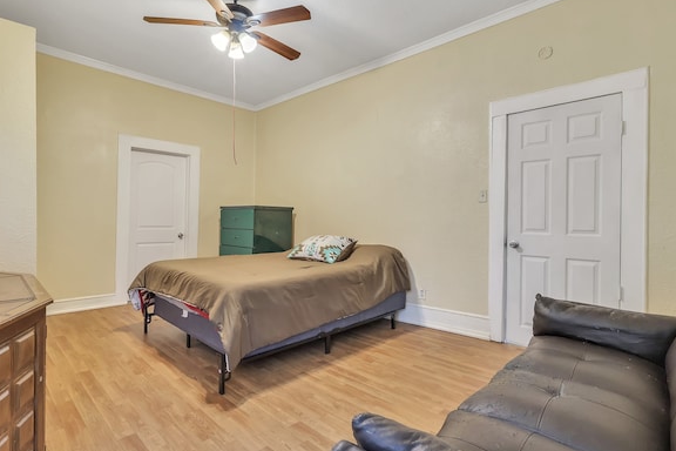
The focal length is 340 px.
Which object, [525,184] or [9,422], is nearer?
[9,422]

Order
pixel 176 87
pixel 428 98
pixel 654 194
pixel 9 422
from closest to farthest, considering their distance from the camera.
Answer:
pixel 9 422
pixel 654 194
pixel 428 98
pixel 176 87

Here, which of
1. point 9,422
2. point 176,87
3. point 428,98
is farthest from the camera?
point 176,87

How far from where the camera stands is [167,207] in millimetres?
4452

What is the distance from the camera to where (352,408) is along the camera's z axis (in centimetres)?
198

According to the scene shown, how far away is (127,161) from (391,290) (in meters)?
3.44

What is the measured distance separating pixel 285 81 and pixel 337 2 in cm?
174

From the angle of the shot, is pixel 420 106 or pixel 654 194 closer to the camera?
pixel 654 194

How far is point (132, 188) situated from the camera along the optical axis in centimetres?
412

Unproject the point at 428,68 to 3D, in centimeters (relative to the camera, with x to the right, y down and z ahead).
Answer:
(90, -156, 341)

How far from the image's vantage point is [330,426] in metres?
1.80

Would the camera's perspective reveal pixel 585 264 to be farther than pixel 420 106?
No

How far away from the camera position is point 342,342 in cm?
304

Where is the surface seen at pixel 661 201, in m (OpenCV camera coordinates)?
(2.14, -0.16, 2.32)

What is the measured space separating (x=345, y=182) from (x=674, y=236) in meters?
2.87

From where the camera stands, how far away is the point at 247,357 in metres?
2.26

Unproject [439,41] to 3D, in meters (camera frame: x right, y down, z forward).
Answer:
(0.98, -1.78, 3.30)

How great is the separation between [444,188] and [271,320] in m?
2.06

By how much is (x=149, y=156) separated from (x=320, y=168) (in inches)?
86.6

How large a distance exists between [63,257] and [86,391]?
219 centimetres

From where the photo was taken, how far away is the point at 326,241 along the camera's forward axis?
11.4 feet

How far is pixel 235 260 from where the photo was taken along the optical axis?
3267 mm

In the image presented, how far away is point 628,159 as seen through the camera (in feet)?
7.95
